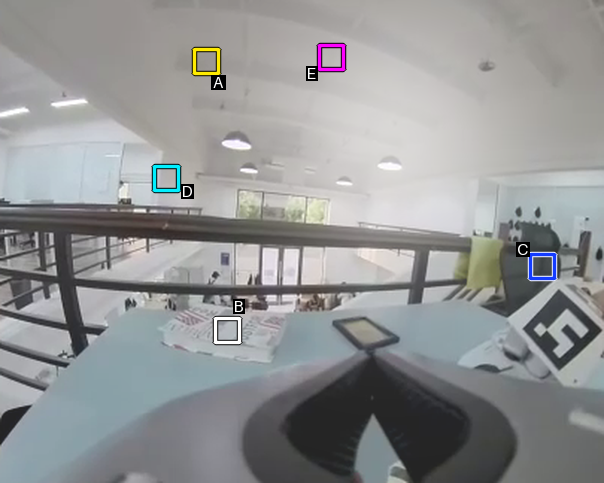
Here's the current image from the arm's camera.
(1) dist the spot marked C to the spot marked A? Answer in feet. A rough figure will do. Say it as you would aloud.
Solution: Seventeen feet
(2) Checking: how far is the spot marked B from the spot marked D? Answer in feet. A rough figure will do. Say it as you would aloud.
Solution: Eighteen feet
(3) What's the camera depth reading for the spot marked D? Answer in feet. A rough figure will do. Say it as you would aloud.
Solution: Sixteen feet
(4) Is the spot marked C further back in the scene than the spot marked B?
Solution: Yes
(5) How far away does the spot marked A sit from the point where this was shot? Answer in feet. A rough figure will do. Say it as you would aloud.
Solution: Eleven feet
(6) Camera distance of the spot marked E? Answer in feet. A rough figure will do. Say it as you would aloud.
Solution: Ten feet
